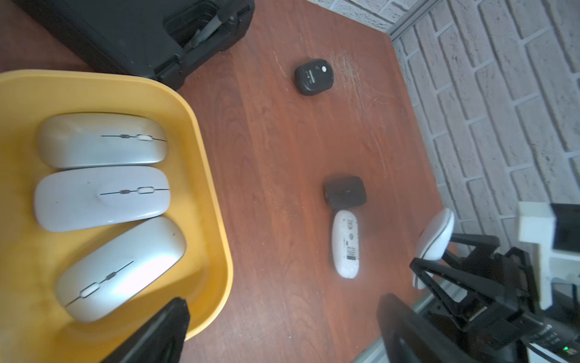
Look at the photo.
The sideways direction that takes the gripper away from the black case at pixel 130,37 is right.
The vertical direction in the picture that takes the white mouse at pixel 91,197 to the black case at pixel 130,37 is up.
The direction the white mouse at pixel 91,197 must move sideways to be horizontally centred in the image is right.
